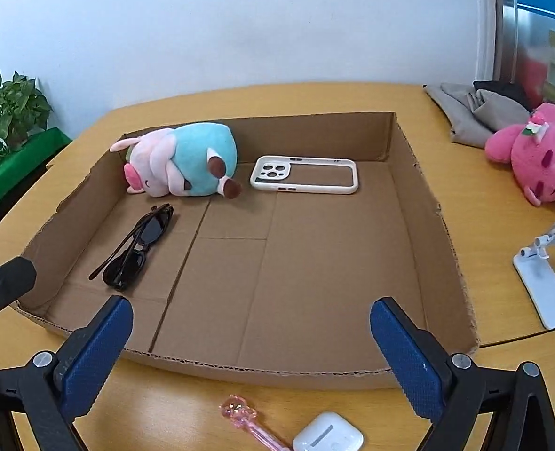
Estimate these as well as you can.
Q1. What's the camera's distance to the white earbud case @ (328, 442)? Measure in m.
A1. 0.158 meters

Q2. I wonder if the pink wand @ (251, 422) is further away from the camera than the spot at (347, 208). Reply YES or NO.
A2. NO

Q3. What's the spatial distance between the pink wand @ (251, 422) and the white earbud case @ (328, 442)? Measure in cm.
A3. 6.0 centimeters

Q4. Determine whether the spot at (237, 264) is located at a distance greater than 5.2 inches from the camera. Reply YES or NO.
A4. YES

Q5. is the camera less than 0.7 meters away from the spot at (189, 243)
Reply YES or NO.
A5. YES

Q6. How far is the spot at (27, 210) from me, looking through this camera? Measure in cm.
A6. 44.8 centimeters

